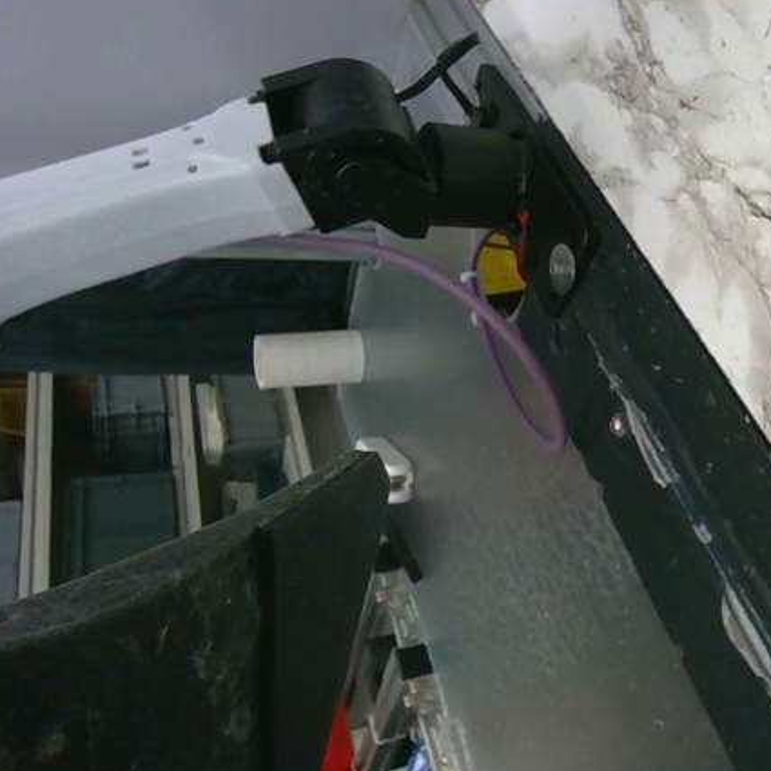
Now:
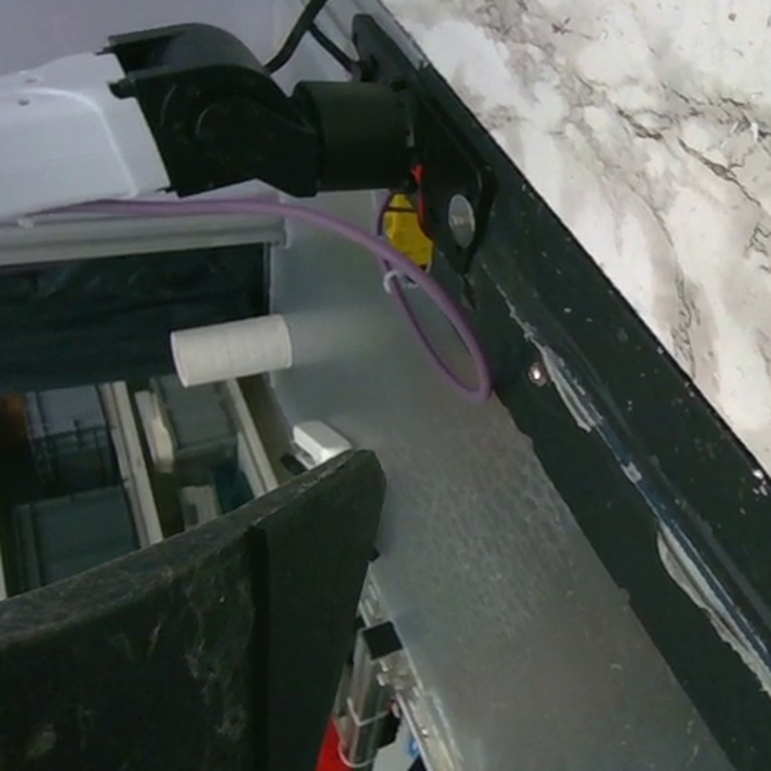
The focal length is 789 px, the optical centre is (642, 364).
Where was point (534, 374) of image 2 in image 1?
[614, 425]
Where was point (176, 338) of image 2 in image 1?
[259, 341]
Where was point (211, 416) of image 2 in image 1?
[264, 415]
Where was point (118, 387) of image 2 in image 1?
[182, 378]
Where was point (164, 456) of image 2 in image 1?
[214, 448]
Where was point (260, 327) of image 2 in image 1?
[337, 340]
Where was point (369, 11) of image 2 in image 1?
[495, 63]
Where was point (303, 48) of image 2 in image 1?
[430, 91]
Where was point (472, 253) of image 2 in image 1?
[567, 300]
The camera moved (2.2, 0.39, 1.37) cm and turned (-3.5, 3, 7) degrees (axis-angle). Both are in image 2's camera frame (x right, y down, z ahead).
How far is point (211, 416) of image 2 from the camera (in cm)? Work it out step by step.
In image 1: (264, 415)
Lens distortion: small
Corrected for the turn = (264, 415) rotated by (3.5, -3, -7) degrees = (220, 417)
Parallax in x = 220 - 211 = 9 px, too small to triangulate
Depth ~ 225.4 cm
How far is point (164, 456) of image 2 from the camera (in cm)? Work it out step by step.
In image 1: (214, 448)
Lens distortion: small
Corrected for the turn = (214, 448) rotated by (3.5, -3, -7) degrees = (173, 457)
Parallax in x = 173 - 164 = 9 px, too small to triangulate
Depth ~ 213.3 cm
